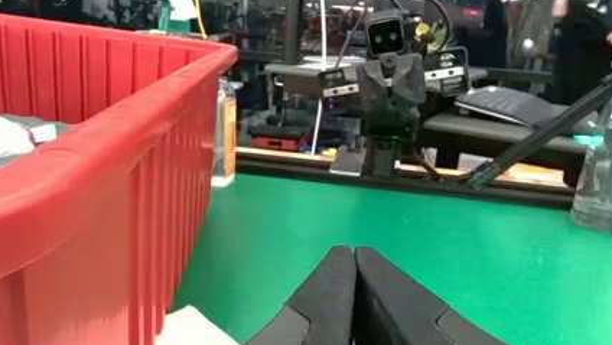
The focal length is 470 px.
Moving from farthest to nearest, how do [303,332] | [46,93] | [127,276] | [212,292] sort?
[46,93] > [212,292] > [127,276] > [303,332]

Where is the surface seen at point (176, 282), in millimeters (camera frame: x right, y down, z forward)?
(-113, 96, 403)

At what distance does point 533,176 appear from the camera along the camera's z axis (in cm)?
81.1

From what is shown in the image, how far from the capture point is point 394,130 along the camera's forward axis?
29.18 inches

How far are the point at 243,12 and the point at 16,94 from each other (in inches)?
117.53

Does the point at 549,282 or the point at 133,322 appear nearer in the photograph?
the point at 133,322

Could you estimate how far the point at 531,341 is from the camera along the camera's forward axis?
40.1 cm

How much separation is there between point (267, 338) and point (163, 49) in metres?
0.56

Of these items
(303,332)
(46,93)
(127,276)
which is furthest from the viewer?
(46,93)

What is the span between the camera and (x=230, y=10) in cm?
338.6

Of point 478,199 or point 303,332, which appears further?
point 478,199

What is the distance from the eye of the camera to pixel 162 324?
13.41 inches

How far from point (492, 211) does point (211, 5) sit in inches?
122.97

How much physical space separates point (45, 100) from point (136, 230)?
0.46 m

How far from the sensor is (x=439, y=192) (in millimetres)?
745

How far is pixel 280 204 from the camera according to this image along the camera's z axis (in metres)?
0.65

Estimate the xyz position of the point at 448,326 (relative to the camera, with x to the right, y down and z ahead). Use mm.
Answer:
(21, 23, 67)

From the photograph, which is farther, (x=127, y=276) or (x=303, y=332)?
(x=127, y=276)

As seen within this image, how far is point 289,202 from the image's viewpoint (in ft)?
2.17

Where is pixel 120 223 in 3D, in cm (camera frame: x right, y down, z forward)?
(-8.1, 2.2, 20.2)

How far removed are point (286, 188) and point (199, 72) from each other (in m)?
0.41

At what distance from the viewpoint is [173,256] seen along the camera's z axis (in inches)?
14.11

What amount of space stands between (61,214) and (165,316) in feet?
0.96
